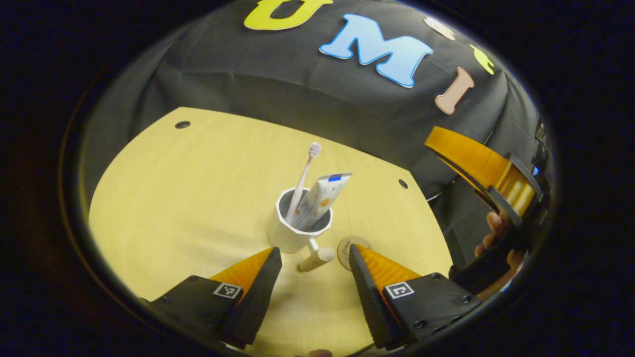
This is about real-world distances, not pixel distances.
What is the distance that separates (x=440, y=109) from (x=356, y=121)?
1.307 feet

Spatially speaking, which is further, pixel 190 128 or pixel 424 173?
pixel 424 173

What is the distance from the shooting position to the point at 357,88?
466 millimetres

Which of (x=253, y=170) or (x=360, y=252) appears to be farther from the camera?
(x=253, y=170)

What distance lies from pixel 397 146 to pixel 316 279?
675 mm

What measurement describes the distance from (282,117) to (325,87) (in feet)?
0.707

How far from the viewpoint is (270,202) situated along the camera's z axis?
33.4cm

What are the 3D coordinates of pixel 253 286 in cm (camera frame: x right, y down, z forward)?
(-4.1, 7.7, 7.5)

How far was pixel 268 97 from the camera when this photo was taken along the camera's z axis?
49.6 centimetres

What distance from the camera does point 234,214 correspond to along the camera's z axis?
27.8cm

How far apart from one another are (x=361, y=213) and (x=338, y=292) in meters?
0.245

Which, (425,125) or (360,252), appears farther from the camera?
(425,125)

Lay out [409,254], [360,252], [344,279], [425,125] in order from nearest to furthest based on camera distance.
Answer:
[360,252] < [344,279] < [409,254] < [425,125]

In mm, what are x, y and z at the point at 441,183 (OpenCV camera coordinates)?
(687, 8, 677)

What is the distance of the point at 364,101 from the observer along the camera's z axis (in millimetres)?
508

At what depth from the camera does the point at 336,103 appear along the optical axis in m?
0.520

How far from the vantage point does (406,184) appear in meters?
0.645

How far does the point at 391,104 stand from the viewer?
509mm

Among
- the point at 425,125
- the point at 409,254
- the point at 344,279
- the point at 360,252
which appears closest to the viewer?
the point at 360,252

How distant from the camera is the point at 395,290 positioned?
60 millimetres

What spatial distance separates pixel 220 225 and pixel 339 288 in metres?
0.267

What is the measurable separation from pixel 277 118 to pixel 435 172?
0.812 metres

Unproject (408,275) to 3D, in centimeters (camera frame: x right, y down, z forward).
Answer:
(6.5, 7.5, 8.0)
